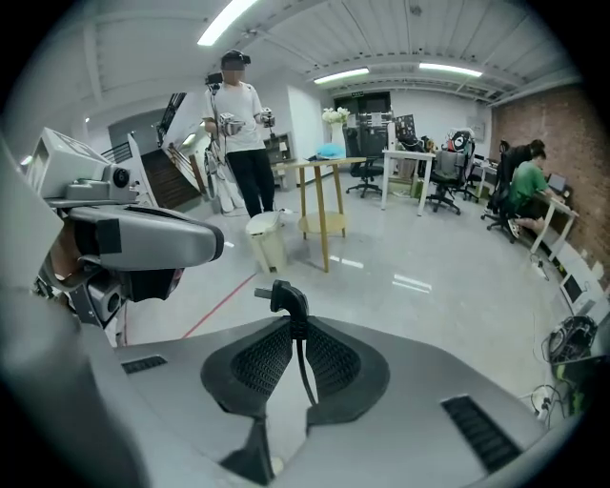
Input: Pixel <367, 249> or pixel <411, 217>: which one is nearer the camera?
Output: I'd say pixel <367, 249>.
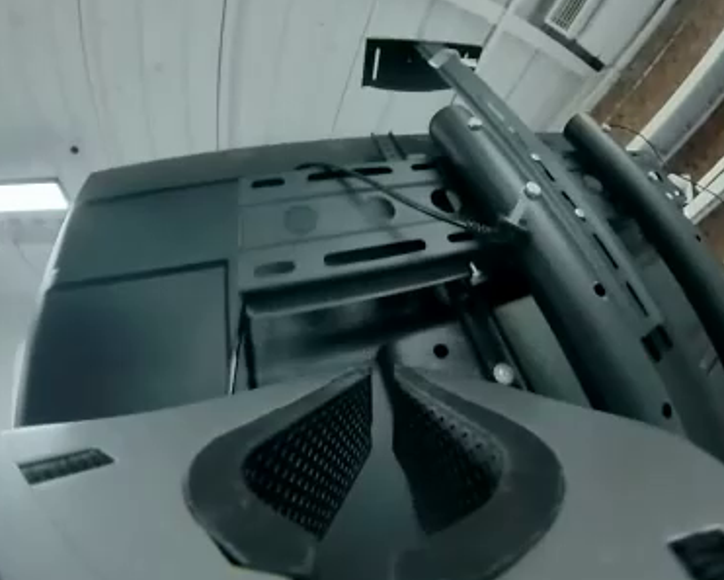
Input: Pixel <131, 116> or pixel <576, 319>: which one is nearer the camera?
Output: I'd say pixel <576, 319>.
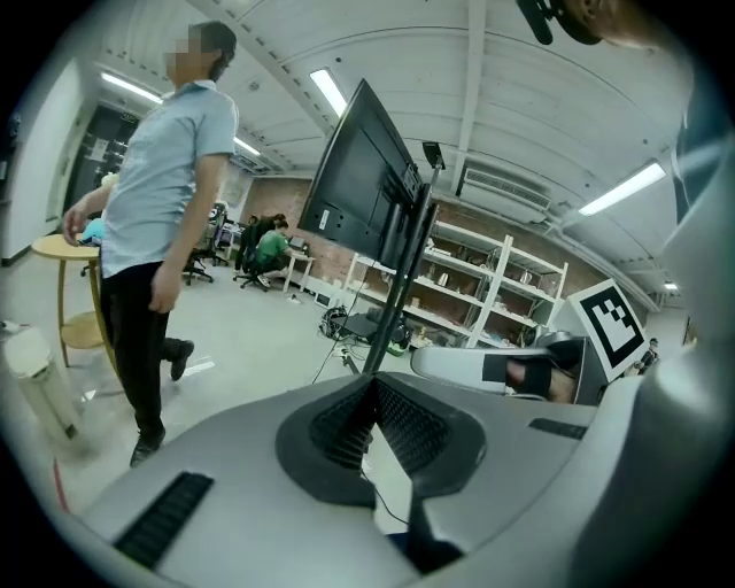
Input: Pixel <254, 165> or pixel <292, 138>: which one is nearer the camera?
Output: I'd say pixel <292, 138>.
